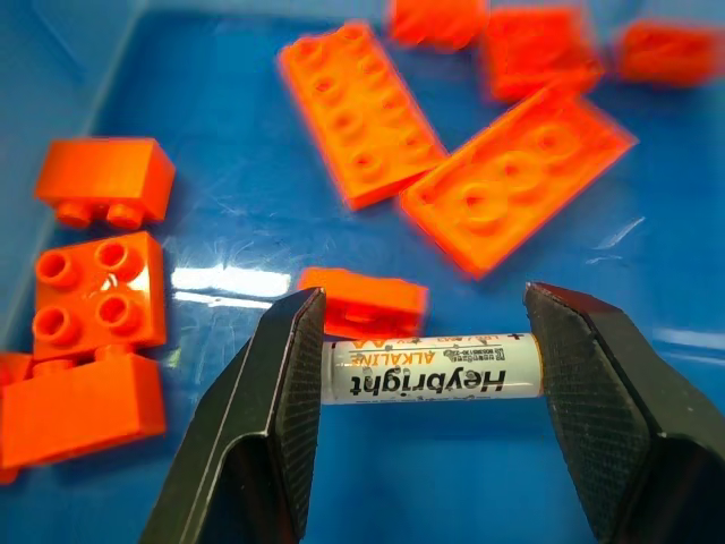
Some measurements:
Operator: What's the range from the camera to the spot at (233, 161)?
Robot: Close to 14.7 cm.
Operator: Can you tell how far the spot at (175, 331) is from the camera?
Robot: Roughly 12.5 cm.
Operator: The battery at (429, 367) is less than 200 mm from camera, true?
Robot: Yes.
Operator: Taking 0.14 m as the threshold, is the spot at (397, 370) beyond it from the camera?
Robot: No.
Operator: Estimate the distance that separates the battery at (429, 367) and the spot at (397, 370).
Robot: 0.7 cm
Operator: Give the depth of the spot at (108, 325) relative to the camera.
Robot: Around 11.2 cm.
